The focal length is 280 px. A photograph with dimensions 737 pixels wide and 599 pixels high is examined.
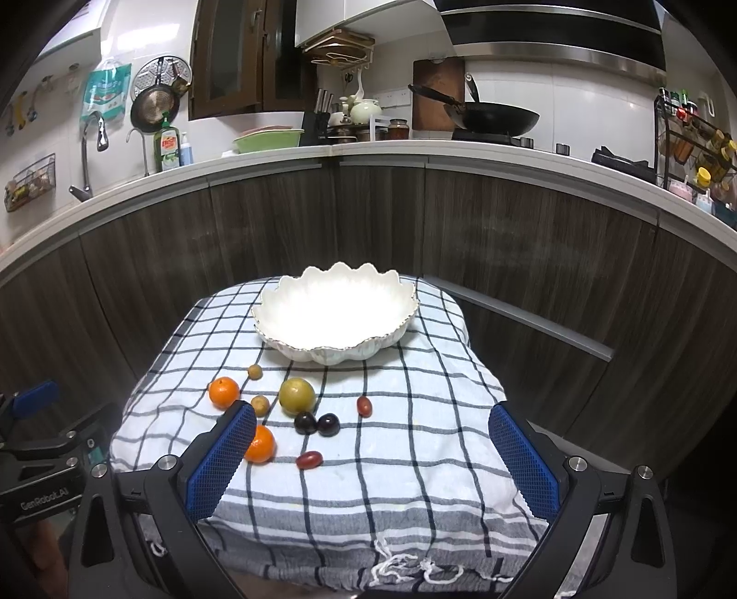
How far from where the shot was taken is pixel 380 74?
108.9cm

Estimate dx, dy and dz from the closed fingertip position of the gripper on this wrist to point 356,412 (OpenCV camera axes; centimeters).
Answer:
(-2.2, 8.6, 22.4)

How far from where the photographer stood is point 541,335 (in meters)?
0.632

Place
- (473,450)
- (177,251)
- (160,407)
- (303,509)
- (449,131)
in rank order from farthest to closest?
1. (449,131)
2. (177,251)
3. (160,407)
4. (473,450)
5. (303,509)

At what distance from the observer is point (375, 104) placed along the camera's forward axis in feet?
3.609

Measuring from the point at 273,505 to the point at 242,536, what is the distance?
0.187ft

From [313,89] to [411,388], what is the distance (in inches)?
67.28

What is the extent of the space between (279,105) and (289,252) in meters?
0.959

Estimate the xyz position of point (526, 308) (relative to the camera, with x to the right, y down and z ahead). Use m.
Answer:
(0.386, -0.023, 0.639)

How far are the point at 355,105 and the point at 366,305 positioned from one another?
3.791 ft

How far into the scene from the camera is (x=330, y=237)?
3.379 ft

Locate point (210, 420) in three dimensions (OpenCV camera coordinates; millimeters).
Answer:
(-221, 141, 324)

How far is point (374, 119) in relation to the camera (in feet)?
3.573

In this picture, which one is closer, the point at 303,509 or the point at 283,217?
the point at 303,509

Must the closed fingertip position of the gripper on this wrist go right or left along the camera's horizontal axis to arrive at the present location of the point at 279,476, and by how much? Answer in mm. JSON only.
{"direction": "left", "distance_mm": 104}

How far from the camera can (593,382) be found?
0.554 metres

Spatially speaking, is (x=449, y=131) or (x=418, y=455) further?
(x=449, y=131)

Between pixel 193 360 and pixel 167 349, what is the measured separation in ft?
0.262

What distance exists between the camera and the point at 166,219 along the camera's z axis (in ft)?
1.879

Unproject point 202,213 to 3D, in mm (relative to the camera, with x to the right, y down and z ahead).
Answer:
(-471, -289, 645)

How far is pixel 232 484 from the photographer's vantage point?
0.812ft

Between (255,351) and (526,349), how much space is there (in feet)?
2.131

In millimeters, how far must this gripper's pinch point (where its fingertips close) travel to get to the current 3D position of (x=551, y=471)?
85

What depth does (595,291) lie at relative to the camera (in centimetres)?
48.8

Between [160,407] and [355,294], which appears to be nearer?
[160,407]

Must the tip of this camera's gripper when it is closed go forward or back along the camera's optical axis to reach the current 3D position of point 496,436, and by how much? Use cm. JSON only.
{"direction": "back", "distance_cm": 3.0}

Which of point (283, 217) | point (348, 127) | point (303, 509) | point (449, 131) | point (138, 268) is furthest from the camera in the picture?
point (348, 127)
